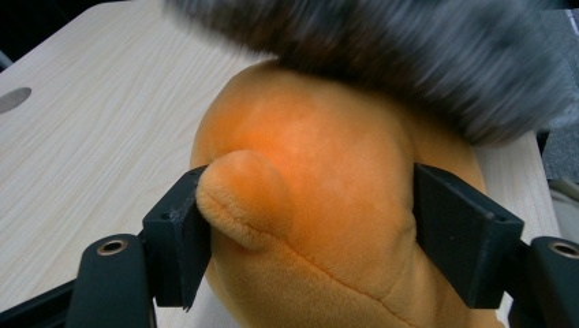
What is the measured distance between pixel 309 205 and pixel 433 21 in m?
0.07

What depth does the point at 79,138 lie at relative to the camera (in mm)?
275

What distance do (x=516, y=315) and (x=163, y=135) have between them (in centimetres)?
25.4

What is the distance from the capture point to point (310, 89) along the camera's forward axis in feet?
0.30

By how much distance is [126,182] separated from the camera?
22.9cm

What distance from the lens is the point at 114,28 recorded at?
0.42 metres

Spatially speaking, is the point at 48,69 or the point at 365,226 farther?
the point at 48,69

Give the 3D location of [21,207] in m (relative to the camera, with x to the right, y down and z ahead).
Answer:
(-0.214, 0.034, 0.234)

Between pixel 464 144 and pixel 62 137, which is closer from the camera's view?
pixel 464 144

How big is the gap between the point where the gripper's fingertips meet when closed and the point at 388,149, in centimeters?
3.4

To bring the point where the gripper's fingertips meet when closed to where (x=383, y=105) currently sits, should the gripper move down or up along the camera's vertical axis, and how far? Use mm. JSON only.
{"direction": "up", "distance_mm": 26}

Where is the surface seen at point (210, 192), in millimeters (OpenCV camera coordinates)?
(-20, 7, 75)

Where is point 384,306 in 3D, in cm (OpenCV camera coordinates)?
(2.5, 3.8, 7.9)

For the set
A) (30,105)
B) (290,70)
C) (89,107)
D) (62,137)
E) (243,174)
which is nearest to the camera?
(243,174)

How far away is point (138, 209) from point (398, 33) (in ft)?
0.65

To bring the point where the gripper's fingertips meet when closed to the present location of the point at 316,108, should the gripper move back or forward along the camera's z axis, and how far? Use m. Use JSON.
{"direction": "back", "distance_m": 0.026}

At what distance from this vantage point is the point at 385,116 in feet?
0.30

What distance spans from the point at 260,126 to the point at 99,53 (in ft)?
1.32

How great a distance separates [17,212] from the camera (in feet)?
0.76

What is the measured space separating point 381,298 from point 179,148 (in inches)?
8.07

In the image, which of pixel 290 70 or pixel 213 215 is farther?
pixel 290 70

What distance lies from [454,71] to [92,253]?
0.11 meters

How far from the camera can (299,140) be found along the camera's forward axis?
0.08 metres

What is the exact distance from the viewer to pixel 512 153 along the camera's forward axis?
7.21 inches

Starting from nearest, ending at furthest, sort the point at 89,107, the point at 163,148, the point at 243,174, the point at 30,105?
the point at 243,174 < the point at 163,148 < the point at 89,107 < the point at 30,105

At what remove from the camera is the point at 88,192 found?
9.09 inches

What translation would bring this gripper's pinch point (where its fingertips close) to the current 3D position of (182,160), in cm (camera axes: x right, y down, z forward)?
(-9.4, -1.0, 11.9)
